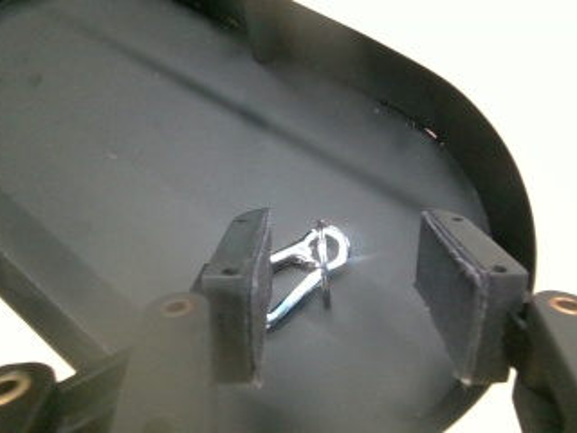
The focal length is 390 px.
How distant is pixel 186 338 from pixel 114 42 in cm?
19.7

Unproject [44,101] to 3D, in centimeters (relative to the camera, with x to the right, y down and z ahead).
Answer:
(-11.6, -5.5, 19.3)

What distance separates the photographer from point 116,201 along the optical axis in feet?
0.548

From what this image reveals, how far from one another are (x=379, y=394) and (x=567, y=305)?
0.079 meters

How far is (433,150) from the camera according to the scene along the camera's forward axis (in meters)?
0.166

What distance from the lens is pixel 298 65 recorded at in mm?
192

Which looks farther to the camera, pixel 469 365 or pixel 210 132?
pixel 210 132

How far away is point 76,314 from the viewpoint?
0.148m

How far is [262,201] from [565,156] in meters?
0.137

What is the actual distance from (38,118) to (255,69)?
104 millimetres

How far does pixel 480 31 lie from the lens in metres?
0.204

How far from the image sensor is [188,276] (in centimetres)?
15.1

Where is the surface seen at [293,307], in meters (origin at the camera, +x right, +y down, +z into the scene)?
(0.002, 0.033, 0.141)

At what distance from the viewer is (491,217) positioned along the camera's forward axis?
0.485 ft

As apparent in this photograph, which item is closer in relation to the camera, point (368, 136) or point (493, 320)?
point (493, 320)

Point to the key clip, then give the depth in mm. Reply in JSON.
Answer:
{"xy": [309, 271], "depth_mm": 145}

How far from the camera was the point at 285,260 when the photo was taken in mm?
146

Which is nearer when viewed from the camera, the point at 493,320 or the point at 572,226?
the point at 493,320
